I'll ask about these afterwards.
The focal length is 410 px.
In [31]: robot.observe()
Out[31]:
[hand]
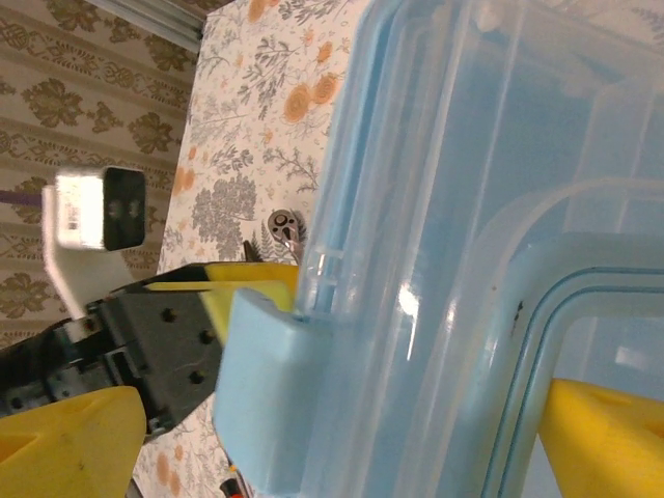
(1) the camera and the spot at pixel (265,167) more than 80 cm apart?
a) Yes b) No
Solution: b) No
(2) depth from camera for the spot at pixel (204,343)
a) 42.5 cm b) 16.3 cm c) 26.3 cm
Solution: b) 16.3 cm
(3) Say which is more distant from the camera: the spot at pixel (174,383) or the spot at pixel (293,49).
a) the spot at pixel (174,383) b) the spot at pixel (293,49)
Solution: b) the spot at pixel (293,49)
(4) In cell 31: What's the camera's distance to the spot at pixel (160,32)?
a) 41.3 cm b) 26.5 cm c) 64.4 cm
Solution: c) 64.4 cm
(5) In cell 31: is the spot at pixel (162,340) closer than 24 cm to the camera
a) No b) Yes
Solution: b) Yes
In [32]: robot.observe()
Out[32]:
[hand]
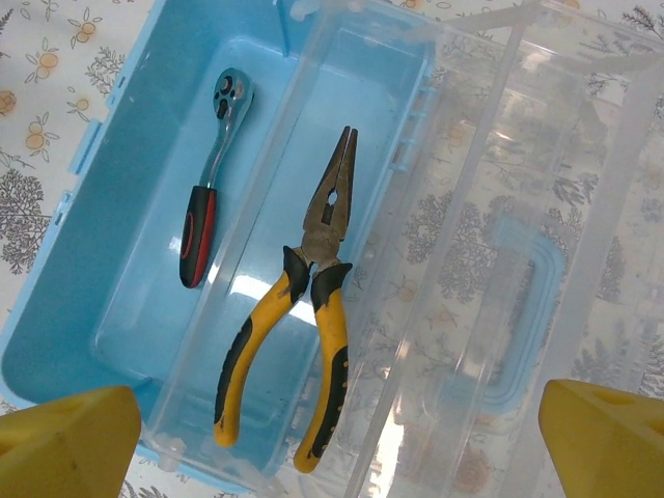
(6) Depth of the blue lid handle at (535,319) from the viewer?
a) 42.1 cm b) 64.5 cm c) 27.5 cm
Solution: c) 27.5 cm
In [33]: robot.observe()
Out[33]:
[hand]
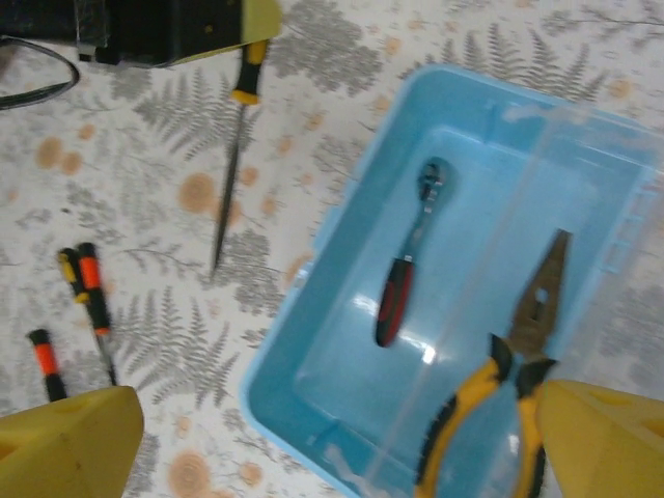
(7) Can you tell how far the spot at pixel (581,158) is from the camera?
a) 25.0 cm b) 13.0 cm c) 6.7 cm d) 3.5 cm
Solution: a) 25.0 cm
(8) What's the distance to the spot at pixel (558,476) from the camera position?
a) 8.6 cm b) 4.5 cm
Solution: a) 8.6 cm
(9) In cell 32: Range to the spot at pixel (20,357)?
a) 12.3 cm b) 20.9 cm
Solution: b) 20.9 cm
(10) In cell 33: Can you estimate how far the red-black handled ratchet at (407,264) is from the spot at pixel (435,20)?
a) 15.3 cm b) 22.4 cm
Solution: b) 22.4 cm
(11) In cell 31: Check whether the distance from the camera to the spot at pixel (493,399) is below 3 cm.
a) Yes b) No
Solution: b) No
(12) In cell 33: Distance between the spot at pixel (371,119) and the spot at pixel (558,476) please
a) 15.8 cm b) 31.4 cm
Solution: b) 31.4 cm
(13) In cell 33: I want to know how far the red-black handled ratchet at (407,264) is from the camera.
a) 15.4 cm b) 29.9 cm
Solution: b) 29.9 cm
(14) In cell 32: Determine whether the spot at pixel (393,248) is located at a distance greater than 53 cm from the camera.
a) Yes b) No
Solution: b) No
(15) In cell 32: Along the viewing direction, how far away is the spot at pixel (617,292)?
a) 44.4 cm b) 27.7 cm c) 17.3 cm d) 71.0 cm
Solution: b) 27.7 cm
